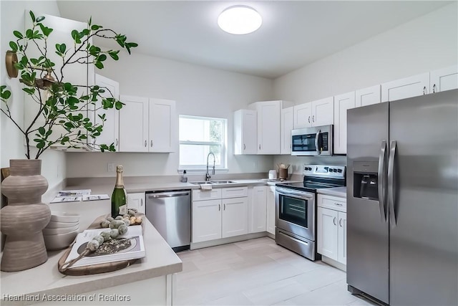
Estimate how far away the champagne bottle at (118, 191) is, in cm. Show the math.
Endpoints: (119, 165), (119, 215)
True size ≈ 29.5 cm
Apparent size = 215 − 165 = 50 px
Focal length ≈ 240 px
Depth = focal length × true size / apparent size = 240 × 29.5 / 50 = 141.6 cm
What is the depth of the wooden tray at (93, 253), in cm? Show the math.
Endpoints: (58, 262), (145, 254)
True size ≈ 28.8 cm
Apparent size = √((145 − 58)² + (262 − 254)²) = 87 px
Depth = focal length × true size / apparent size = 240 × 28.8 / 87 = 79.4 cm
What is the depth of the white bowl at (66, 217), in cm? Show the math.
Endpoints: (50, 216), (79, 218)
True size ≈ 11.8 cm
Apparent size = √((79 − 50)² + (218 − 216)²) = 29 px
Depth = focal length × true size / apparent size = 240 × 11.8 / 29 = 97.7 cm
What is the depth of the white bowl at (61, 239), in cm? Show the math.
Endpoints: (43, 237), (79, 232)
True size ≈ 14.2 cm
Apparent size = √((79 − 43)² + (237 − 232)²) = 36 px
Depth = focal length × true size / apparent size = 240 × 14.2 / 36 = 94.7 cm
